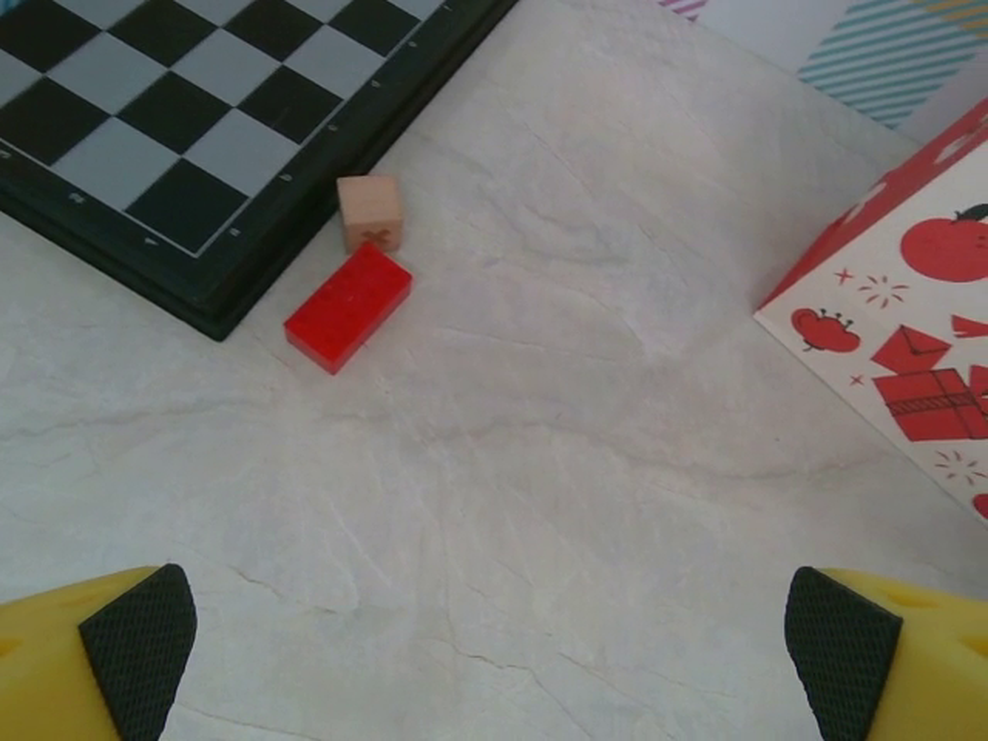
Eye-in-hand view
Would pushing the red block at (349, 286) toward the gripper mean moving it leftward in the camera's view?
=> No
If you push the tan block at (371, 212) sideways from its left side, as seen from the camera, does it move away from the gripper or toward the gripper?
=> Toward the gripper
